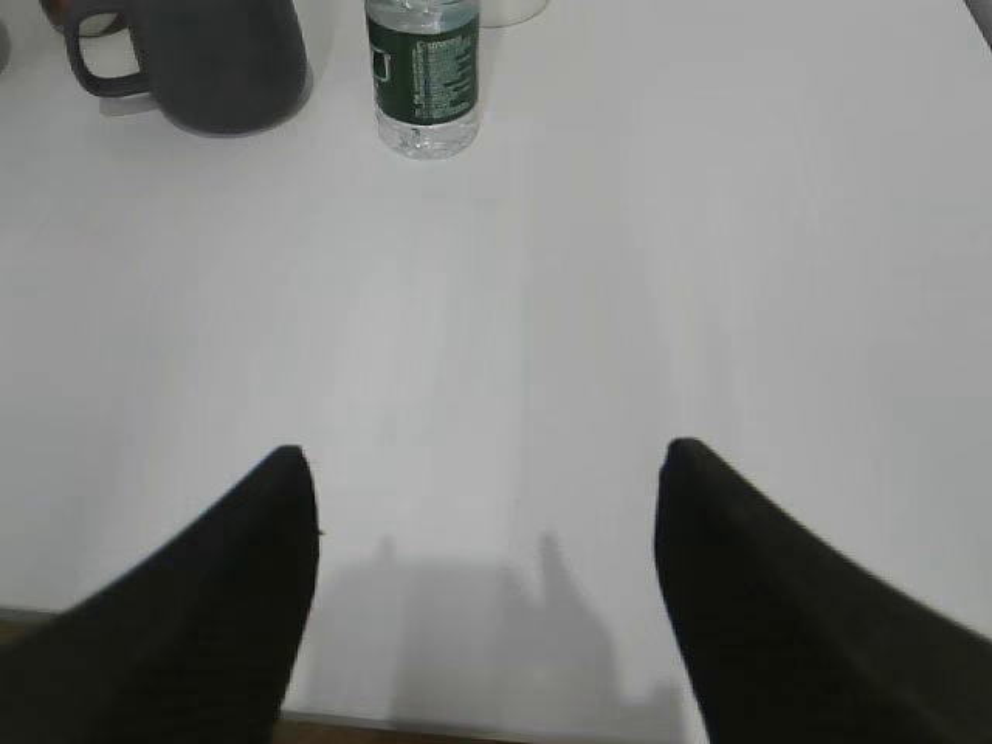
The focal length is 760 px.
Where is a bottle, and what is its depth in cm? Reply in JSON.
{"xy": [422, 39], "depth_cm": 35.7}
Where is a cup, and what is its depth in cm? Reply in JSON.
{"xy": [222, 62], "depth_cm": 38.5}
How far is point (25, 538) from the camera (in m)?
0.286
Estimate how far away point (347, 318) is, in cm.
34.7
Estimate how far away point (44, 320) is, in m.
0.343
